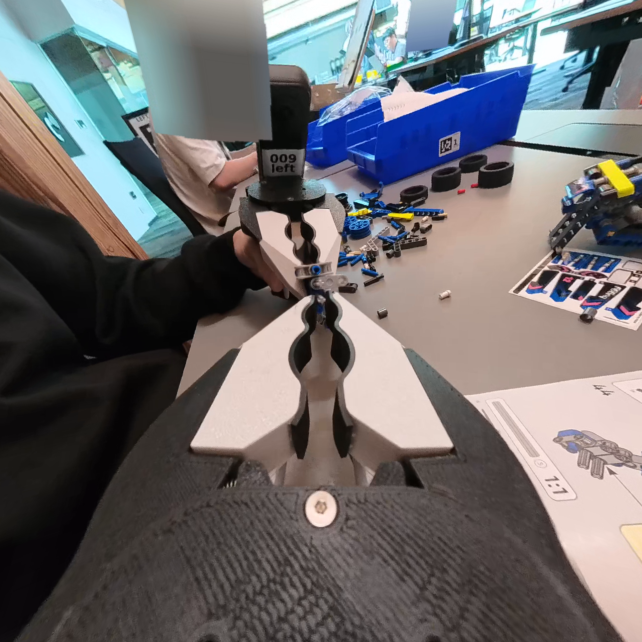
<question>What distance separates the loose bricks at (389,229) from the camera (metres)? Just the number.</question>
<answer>0.377</answer>
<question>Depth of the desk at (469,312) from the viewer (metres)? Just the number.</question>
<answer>0.233</answer>
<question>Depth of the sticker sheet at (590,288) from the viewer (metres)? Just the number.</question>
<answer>0.214</answer>
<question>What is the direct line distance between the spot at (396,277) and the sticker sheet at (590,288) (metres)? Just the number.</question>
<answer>0.157</answer>
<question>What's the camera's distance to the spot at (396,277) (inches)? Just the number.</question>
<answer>11.8</answer>
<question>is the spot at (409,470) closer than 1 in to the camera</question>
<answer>No</answer>
